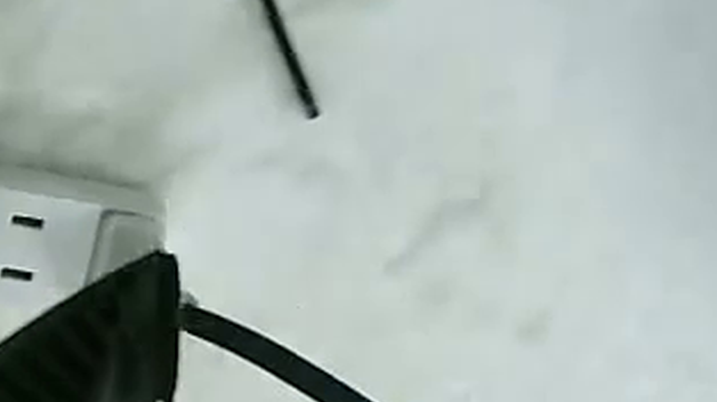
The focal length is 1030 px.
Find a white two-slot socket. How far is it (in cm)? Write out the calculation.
Pixel: (30, 238)
Edges: (25, 307), (46, 171)
Span in pixels = √((46 - 25)² + (307 - 171)²) = 138 px
True span ≈ 3.1 cm
Depth = focal length × true span / span in pixels = 1030 × 3.1 / 138 = 23.1 cm
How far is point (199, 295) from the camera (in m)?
0.237
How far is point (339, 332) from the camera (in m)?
0.243
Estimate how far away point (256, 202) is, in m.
0.234
